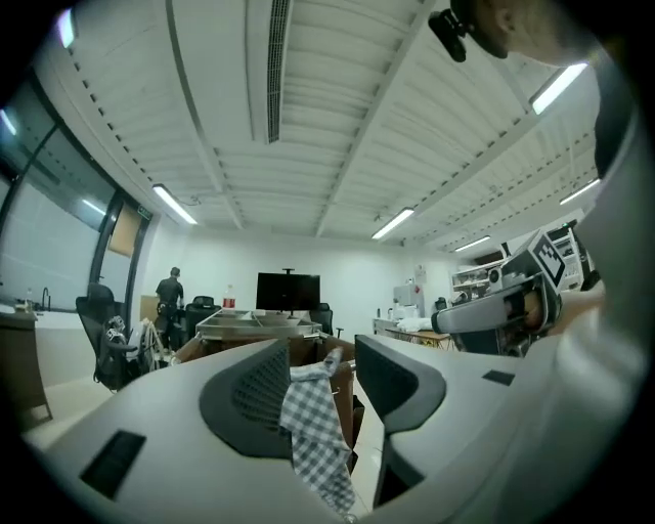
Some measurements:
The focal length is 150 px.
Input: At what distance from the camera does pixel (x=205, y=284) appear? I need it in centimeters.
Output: About 285.1 cm from the camera.
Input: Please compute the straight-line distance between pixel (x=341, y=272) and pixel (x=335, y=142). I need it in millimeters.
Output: approx 2769 mm
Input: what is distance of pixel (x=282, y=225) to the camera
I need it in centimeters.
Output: The camera is 364.5 cm from pixel (x=282, y=225).
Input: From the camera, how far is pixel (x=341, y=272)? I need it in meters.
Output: Approximately 3.737 m.
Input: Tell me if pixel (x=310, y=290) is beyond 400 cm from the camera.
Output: no
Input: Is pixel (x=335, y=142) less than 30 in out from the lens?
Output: no
